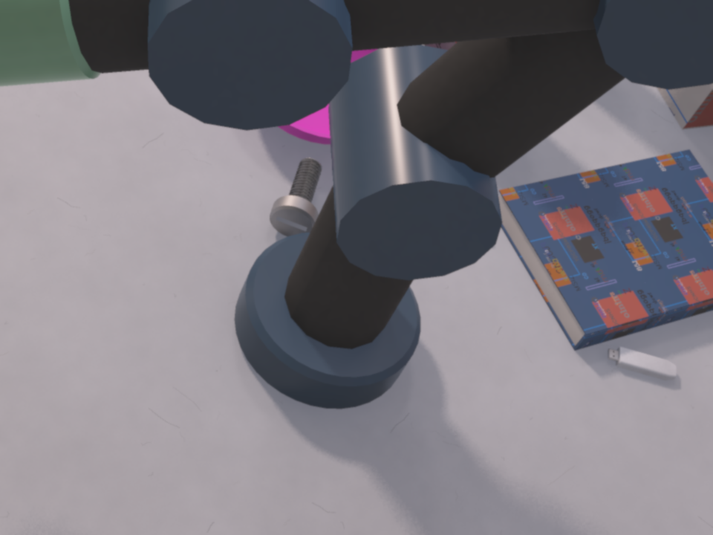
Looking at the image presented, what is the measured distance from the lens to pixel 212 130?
3.099 feet

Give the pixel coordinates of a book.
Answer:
(617, 245)

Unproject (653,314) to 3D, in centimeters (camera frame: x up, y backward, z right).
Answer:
(-3.2, -94.7, 20.0)

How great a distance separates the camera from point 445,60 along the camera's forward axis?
2.276 ft

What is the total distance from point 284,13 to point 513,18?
0.107m

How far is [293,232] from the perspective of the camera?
2.970ft

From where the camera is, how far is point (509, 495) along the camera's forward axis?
2.789ft

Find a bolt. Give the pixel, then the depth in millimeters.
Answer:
[298,201], 892 millimeters

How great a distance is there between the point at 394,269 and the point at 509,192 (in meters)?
0.248

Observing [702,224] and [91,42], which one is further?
[702,224]

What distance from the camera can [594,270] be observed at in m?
0.953

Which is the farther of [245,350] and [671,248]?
[671,248]

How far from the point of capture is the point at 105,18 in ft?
1.915

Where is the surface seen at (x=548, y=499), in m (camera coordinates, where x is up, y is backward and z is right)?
(-0.141, -0.858, 0.117)

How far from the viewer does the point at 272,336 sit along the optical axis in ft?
2.691

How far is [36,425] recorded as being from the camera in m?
0.780

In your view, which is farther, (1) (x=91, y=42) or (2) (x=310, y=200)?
(2) (x=310, y=200)

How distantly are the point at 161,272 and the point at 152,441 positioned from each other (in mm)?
117

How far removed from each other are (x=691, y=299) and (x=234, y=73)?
0.485m
